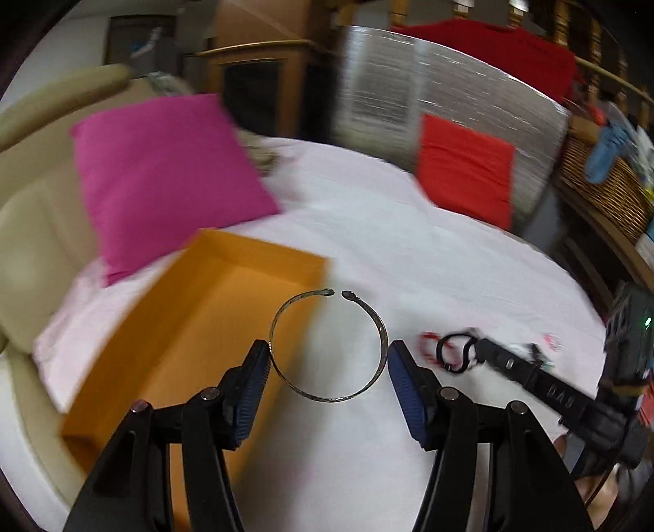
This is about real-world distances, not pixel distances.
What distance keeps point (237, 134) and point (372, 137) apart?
0.662 meters

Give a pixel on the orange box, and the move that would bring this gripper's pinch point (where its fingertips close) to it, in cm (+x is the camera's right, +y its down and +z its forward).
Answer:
(229, 295), offset (-13.3, -1.2, 19.7)

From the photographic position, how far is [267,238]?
17.37 inches

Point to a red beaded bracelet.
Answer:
(425, 346)

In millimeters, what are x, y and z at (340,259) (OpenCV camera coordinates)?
(23, -32, 414)

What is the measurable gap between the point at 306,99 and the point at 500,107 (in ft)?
2.549

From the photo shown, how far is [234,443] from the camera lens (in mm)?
61

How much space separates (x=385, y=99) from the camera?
0.797 metres

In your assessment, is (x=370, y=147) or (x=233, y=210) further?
(x=370, y=147)

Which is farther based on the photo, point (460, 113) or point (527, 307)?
point (460, 113)

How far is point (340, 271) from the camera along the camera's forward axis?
394mm

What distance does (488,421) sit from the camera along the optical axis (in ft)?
0.199

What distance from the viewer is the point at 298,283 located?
1.154ft

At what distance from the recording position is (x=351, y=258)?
42.1cm

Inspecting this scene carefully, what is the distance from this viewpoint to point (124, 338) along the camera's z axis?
0.215 meters

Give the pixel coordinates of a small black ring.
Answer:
(450, 352)

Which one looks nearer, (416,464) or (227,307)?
(416,464)

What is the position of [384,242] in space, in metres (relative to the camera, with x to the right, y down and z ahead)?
(0.115, -0.071, 0.483)

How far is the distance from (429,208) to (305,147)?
387mm

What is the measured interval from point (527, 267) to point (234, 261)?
70.9cm

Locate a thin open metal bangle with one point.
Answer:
[327,346]
